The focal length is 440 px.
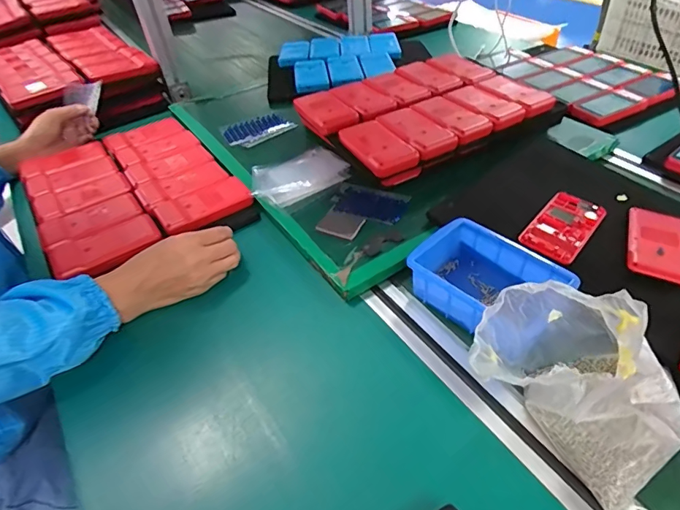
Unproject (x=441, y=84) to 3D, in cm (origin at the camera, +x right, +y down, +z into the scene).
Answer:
(16.9, -28.2, 72.6)

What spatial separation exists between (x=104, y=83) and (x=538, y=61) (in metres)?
0.85

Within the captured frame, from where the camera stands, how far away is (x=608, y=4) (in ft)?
5.21

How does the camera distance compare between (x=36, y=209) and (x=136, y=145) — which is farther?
(x=136, y=145)

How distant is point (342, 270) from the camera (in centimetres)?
49.5

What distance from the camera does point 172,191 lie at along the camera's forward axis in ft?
2.11

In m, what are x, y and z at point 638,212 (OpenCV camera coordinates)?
(0.364, -0.052, 0.519)

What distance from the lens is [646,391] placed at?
0.31 m

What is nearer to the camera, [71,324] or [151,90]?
[71,324]

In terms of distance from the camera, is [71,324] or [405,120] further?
[405,120]

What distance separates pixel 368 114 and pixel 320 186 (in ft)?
0.46

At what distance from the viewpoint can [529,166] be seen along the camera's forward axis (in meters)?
0.64

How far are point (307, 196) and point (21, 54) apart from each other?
0.78 metres

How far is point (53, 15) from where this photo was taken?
1.09 metres

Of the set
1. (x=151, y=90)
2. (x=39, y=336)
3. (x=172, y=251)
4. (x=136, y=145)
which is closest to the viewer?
(x=39, y=336)

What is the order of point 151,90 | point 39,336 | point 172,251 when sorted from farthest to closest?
point 151,90 → point 172,251 → point 39,336

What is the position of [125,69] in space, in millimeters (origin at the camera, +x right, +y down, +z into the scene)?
(-396, -347, 856)

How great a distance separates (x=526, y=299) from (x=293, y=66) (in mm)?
733

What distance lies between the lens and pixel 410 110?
65.7 centimetres

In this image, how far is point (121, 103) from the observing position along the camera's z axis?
2.754ft

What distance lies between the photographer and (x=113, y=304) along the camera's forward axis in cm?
48.2

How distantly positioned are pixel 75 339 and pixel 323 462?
0.50m

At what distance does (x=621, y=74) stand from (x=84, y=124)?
3.263 ft
